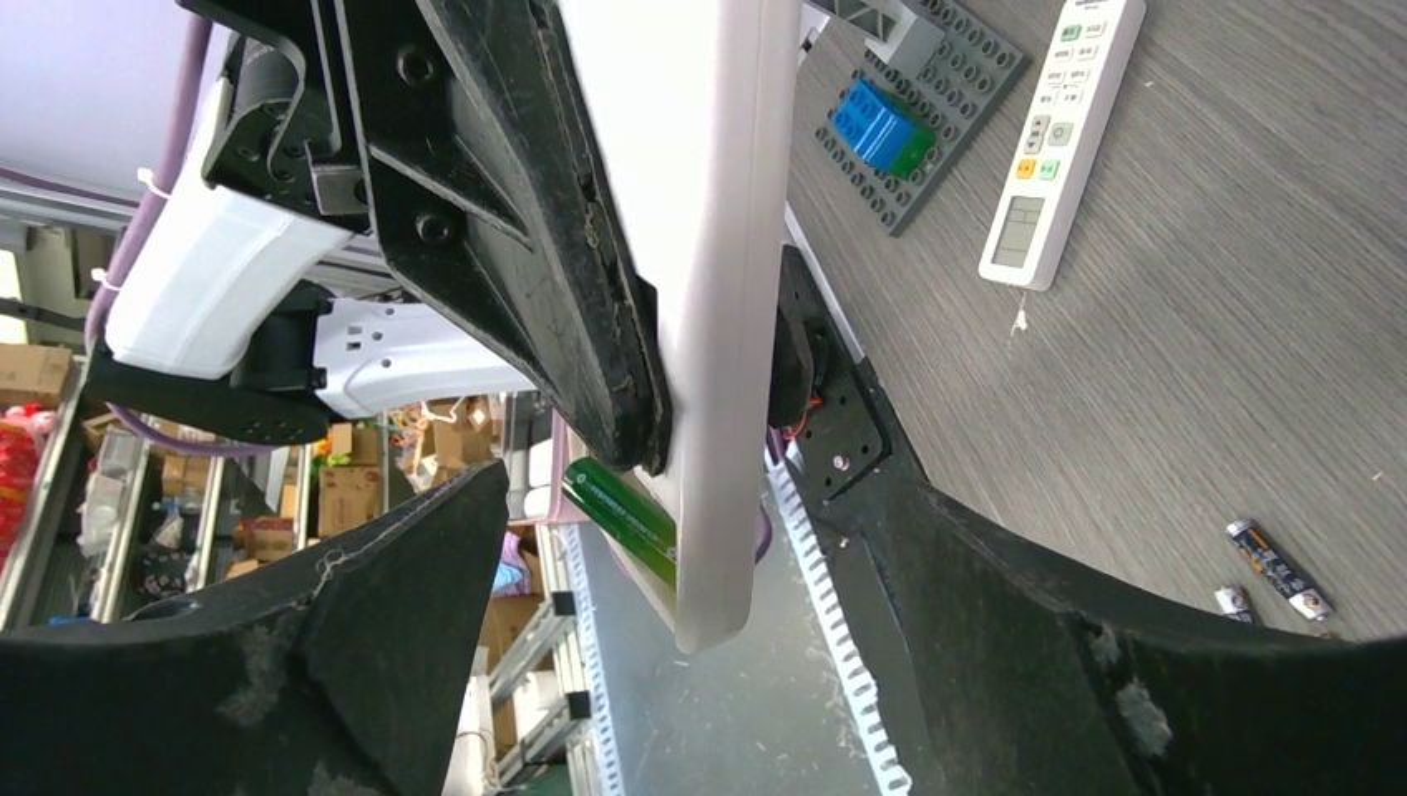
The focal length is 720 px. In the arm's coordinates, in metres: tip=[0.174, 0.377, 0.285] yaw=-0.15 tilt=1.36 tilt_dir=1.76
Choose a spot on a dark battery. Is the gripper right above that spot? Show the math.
Dark battery: at (1268, 563)
Spot straight below the gripper: (692, 481)
Gap right in the picture: about 0.008 m
Gap up in the picture: about -0.008 m
Picture right, in the arm's axes = (cos(yaw), sin(yaw)) = (cos(-0.15), sin(-0.15)) = (0.989, -0.149)
Picture up, in the arm's axes = (-sin(yaw), cos(yaw)) = (0.149, 0.989)
Move = gap right * picture right + gap up * picture up = 0.008 * (0.989, -0.149) + (-0.008) * (0.149, 0.989) = (0.007, -0.009) m
New position = tip + move = (0.174, 0.377) + (0.007, -0.009) = (0.181, 0.368) m
Length of the move = sqrt(0.007^2 + (-0.009)^2) = 0.011 m
Lined up (within 0.02 m)? 0.011 < 0.02, so yes
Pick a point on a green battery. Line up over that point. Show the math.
Green battery: at (628, 514)
Spot straight below the gripper: (692, 481)
Gap right in the picture: about 0.004 m
Gap up in the picture: about -0.009 m
Picture right, in the arm's axes = (cos(yaw), sin(yaw)) = (cos(-0.15), sin(-0.15)) = (0.989, -0.149)
Picture up, in the arm's axes = (-sin(yaw), cos(yaw)) = (0.149, 0.989)
Move = gap right * picture right + gap up * picture up = 0.004 * (0.989, -0.149) + (-0.009) * (0.149, 0.989) = (0.003, -0.009) m
New position = tip + move = (0.174, 0.377) + (0.003, -0.009) = (0.177, 0.368) m
Length of the move = sqrt(0.003^2 + (-0.009)^2) = 0.009 m
Lined up already (within 0.02 m)? 0.009 < 0.02, so yes
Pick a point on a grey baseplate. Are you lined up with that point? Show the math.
Grey baseplate: at (959, 87)
Spot straight below the gripper: (692, 481)
Gap right in the picture: about -0.092 m, ignoring height (the point only appears right of the landing spot because of the viewpoint)
Gap up in the picture: about 0.281 m
Picture right, in the arm's axes = (cos(yaw), sin(yaw)) = (cos(-0.15), sin(-0.15)) = (0.989, -0.149)
Picture up, in the arm's axes = (-sin(yaw), cos(yaw)) = (0.149, 0.989)
Move = gap right * picture right + gap up * picture up = -0.092 * (0.989, -0.149) + 0.281 * (0.149, 0.989) = (-0.049, 0.292) m
New position = tip + move = (0.174, 0.377) + (-0.049, 0.292) = (0.125, 0.669) m
Length of the move = sqrt((-0.049)^2 + 0.292^2) = 0.296 m
Lined up (within 0.02 m)? 0.296 >= 0.02, so no
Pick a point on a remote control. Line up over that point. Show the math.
Remote control: at (1097, 32)
Spot straight below the gripper: (692, 481)
Gap right in the picture: about -0.005 m, ignoring height (the point only appears right of the landing spot because of the viewpoint)
Gap up in the picture: about 0.249 m
Picture right, in the arm's axes = (cos(yaw), sin(yaw)) = (cos(-0.15), sin(-0.15)) = (0.989, -0.149)
Picture up, in the arm's axes = (-sin(yaw), cos(yaw)) = (0.149, 0.989)
Move = gap right * picture right + gap up * picture up = -0.005 * (0.989, -0.149) + 0.249 * (0.149, 0.989) = (0.032, 0.247) m
New position = tip + move = (0.174, 0.377) + (0.032, 0.247) = (0.206, 0.624) m
Length of the move = sqrt(0.032^2 + 0.247^2) = 0.249 m
Lined up already (within 0.02 m)? 0.249 >= 0.02, so no
